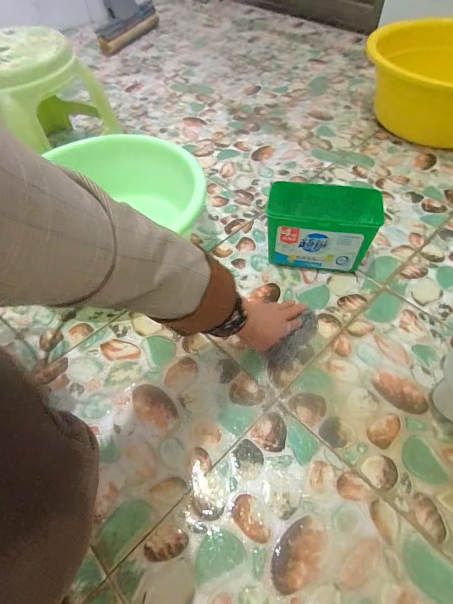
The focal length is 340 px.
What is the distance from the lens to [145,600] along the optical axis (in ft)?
1.244

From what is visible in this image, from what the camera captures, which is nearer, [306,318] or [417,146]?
[306,318]

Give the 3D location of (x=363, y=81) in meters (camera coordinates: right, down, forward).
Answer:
(0.441, -0.707, 1.078)

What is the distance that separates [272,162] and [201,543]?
79.3 cm

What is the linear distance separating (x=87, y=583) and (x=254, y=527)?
20.3cm

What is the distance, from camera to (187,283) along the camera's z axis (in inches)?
11.78

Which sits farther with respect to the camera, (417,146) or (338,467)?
(417,146)

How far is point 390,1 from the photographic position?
3.776 feet

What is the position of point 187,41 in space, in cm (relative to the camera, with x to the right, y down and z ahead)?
(-15.7, -105.3, 135.6)

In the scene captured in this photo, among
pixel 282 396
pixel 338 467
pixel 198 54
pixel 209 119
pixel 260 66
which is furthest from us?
pixel 198 54

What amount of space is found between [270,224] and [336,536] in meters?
0.454

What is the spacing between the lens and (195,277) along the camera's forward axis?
308 mm

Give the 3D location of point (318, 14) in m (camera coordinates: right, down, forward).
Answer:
(0.383, -1.195, 1.397)

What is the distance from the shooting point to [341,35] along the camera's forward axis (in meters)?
1.292

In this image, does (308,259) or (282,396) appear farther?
(308,259)

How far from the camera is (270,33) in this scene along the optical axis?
1359 mm

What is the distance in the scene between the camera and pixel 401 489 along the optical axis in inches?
17.15

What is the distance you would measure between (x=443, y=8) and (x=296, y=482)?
1465mm

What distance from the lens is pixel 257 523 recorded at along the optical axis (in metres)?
0.420

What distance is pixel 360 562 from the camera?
0.393 m

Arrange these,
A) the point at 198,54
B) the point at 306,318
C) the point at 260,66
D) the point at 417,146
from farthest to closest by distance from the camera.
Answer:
the point at 198,54
the point at 260,66
the point at 417,146
the point at 306,318

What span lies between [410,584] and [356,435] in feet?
0.534

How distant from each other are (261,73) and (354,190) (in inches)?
32.69
